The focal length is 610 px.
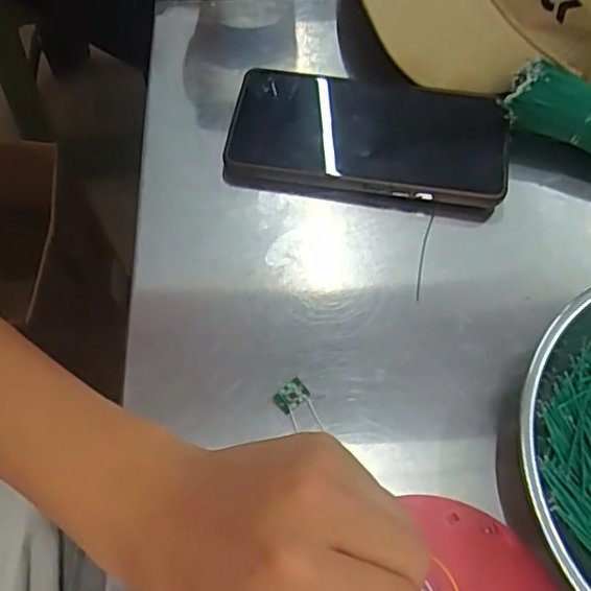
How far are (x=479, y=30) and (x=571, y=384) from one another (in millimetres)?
229

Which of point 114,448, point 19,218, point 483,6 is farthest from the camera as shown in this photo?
point 19,218

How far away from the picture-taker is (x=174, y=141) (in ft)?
1.25

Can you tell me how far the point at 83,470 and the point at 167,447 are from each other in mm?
35

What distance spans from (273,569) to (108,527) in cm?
8.0

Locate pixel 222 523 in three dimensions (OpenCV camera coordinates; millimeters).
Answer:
(-26, 82, 220)

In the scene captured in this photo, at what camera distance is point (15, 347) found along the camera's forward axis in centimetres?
28.9

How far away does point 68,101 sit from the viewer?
3.935 feet

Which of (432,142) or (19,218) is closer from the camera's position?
(432,142)

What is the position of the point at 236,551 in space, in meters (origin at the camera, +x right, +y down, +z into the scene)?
(-0.020, 0.088, 0.209)

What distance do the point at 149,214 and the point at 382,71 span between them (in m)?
0.17

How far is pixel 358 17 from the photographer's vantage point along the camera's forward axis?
1.338ft

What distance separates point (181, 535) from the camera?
22.9 centimetres

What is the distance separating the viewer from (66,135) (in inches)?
45.74

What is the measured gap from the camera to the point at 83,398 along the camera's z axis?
28.3 cm

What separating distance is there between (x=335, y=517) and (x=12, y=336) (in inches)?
7.01

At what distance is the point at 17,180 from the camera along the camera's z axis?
0.85m

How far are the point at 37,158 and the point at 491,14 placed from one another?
0.64 m

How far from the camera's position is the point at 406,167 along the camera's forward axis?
356 mm

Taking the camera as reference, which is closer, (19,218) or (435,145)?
(435,145)

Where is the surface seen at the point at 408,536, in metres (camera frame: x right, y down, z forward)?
(0.043, 0.092, 0.233)

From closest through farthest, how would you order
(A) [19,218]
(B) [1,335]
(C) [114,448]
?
(C) [114,448], (B) [1,335], (A) [19,218]

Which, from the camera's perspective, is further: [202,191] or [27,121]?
[27,121]
